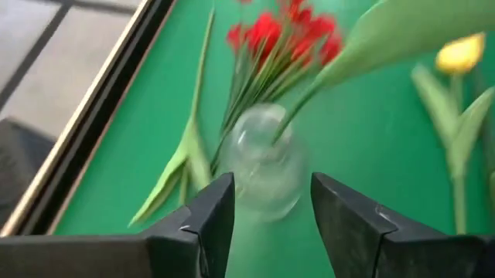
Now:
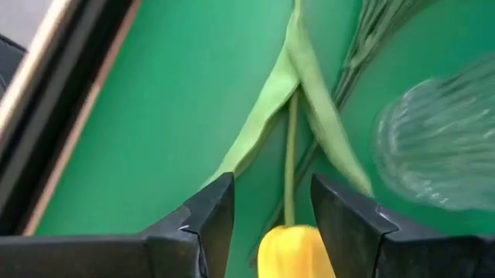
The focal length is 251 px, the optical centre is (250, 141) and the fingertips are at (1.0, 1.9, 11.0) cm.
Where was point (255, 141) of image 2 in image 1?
[161, 188]
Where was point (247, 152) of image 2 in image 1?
[156, 195]
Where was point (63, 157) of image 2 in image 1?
[70, 192]
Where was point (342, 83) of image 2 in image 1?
[216, 154]
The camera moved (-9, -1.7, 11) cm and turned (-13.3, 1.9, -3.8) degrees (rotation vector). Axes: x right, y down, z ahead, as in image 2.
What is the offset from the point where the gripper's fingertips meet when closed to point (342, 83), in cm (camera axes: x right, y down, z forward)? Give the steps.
In image 1: (216, 154)
Lens distortion: small
Corrected for the turn = (216, 154) rotated by (13.3, -1.9, 3.8) degrees = (208, 93)
Shift in x = 208 - 342 = -134 px
Pixels from centre = 208 - 250 = -42 px
Depth = (focal length * move right - pixels from centre * move ahead) / shift = (251 * (-9) - (-42) * 11) / (-134) = (-2259 - (-462)) / (-134) = -1797 / (-134) = 13.4 cm
Right of the camera = (x - centre x) * depth / focal length = (342 - 250) * 13.4 / 251 = 4.9 cm
Down from the camera = (y - centre y) * depth / focal length = (83 - 141) * 13.4 / 251 = -3.1 cm
Offset = (right, down, depth) - fingertips = (4.9, -3.1, 13.4) - (1.0, 1.9, 11.0) = (3.9, -5.0, 2.4) cm
Would closing now pinch that exact spot? no
